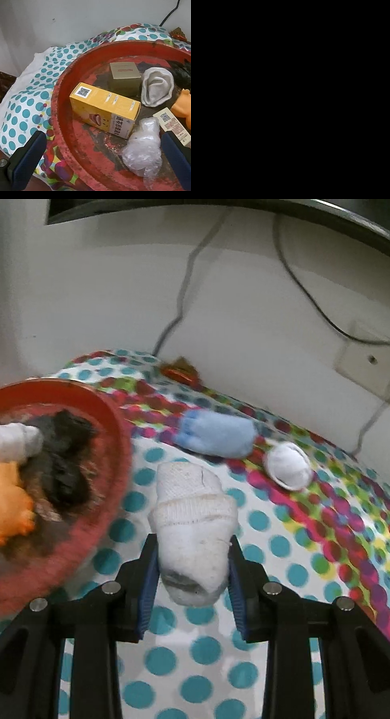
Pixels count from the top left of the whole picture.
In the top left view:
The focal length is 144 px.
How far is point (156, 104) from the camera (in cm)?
22.1
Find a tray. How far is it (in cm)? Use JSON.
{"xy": [81, 157], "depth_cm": 17.2}
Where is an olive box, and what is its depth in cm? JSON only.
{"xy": [124, 79], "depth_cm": 21.5}
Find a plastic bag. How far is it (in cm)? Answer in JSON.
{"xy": [143, 150], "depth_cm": 13.9}
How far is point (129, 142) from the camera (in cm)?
15.6
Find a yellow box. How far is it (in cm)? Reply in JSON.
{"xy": [104, 111], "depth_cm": 16.7}
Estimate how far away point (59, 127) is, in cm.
16.1
